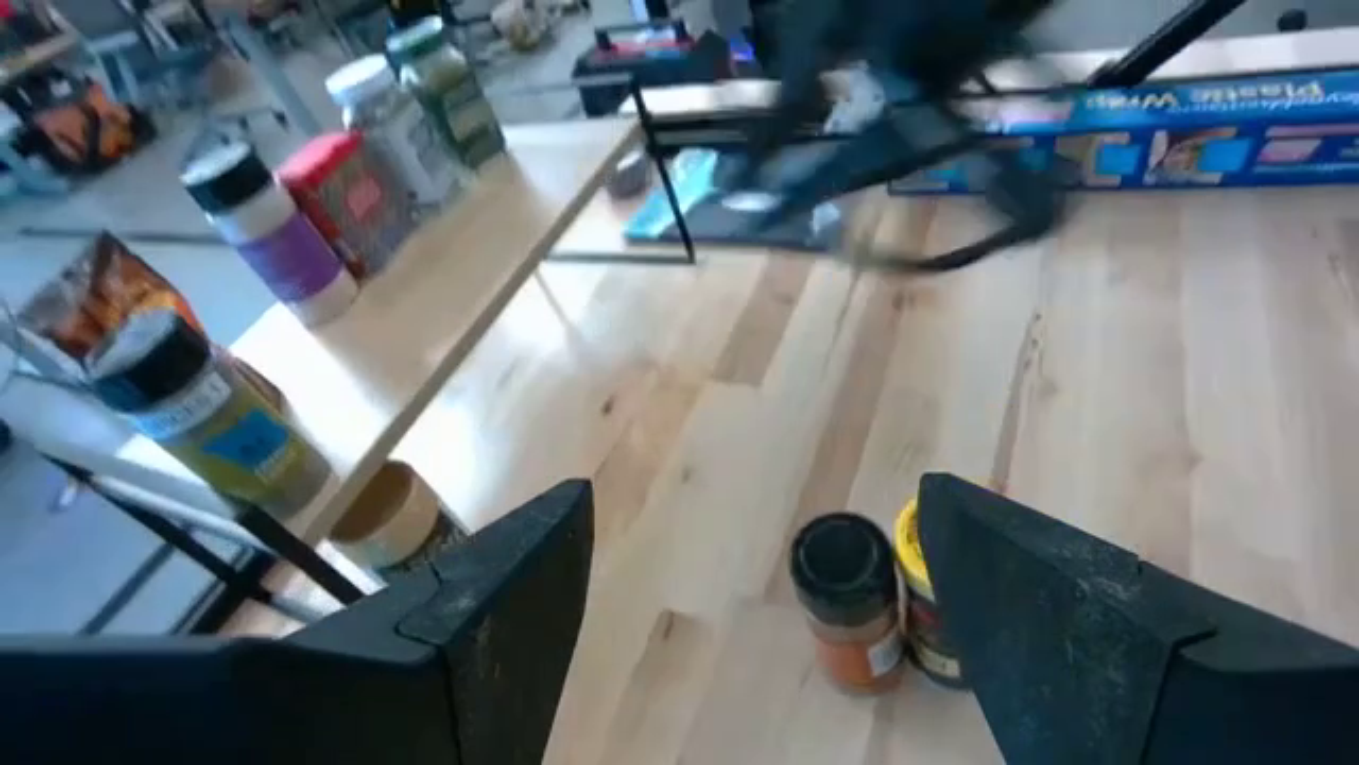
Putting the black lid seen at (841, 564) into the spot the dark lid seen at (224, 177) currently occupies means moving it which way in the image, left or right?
left

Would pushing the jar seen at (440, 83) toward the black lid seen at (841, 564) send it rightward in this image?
yes

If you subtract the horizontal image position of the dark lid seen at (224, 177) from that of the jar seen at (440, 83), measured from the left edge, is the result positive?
yes

